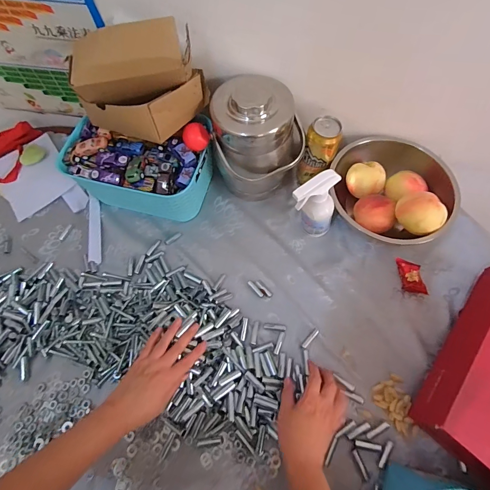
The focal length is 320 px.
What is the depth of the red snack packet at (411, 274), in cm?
60.4
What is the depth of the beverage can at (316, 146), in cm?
64.6
